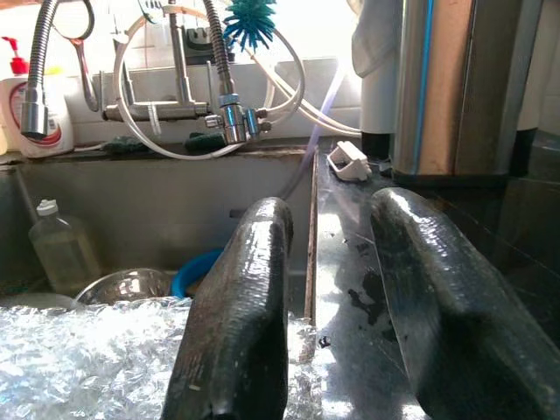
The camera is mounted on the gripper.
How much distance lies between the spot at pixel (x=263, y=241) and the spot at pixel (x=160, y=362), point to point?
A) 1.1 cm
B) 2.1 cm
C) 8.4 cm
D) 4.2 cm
C
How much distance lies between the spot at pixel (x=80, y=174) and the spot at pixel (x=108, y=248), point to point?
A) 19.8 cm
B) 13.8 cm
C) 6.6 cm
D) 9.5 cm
B
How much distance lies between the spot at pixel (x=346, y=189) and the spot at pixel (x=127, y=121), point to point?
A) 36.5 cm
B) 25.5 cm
A
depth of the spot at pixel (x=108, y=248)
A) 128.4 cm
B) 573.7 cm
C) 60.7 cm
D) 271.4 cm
C
